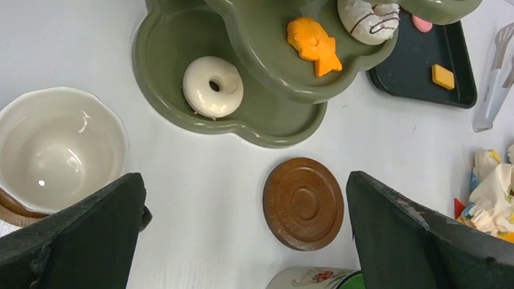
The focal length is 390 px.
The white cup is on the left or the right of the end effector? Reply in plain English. Left, no doubt.
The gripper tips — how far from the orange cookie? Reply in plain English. I'd put it at 21.9 cm.
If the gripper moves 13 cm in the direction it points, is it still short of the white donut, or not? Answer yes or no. Yes.
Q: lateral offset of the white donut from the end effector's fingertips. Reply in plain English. 3.8 cm to the left or so.
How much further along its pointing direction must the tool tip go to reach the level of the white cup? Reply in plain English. 12.5 cm in the pointing direction.
